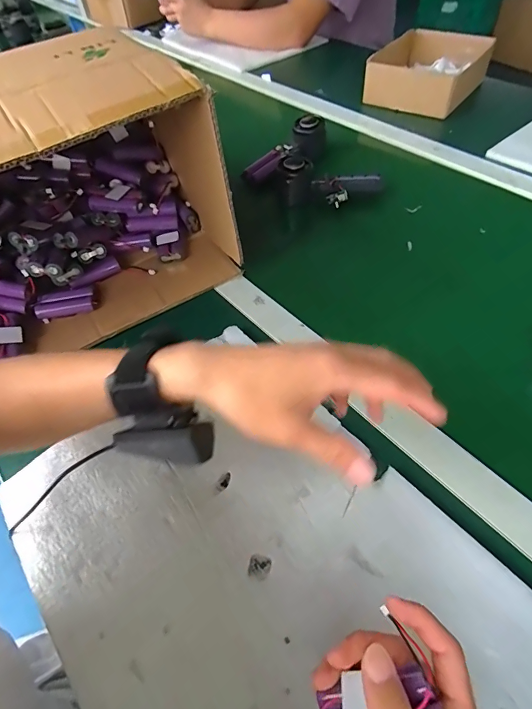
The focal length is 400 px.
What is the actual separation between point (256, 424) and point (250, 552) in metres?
0.141

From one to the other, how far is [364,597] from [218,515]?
0.129 m

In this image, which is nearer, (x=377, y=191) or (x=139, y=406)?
(x=139, y=406)

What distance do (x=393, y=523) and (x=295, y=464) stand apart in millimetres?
92

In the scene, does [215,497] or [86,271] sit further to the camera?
[86,271]

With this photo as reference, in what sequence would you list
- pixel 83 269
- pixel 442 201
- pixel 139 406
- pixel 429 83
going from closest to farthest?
pixel 139 406
pixel 83 269
pixel 442 201
pixel 429 83

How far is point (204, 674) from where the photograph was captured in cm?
27.2

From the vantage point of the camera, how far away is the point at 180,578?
309 mm

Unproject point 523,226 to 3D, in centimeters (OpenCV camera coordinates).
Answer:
(34.8, -17.2, 53.3)

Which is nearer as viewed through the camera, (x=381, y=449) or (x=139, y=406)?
(x=139, y=406)

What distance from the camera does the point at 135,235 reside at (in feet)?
1.745

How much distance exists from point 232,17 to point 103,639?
1.241m

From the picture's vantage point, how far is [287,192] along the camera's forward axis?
59.5 cm

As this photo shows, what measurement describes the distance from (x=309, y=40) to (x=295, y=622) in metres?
1.187

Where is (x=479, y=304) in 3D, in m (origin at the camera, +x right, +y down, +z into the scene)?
(0.287, -0.067, 0.532)

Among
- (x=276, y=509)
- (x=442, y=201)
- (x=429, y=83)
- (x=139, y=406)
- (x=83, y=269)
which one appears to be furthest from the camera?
(x=429, y=83)

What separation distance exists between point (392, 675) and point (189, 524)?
0.185 meters

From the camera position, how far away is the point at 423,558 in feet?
0.992

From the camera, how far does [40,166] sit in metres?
0.504

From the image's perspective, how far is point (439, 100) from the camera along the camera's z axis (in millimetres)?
711

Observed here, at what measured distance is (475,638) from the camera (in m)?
0.268

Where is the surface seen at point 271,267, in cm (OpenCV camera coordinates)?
(0.9, -13.6, 62.0)

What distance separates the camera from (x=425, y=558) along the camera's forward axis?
30.3 cm
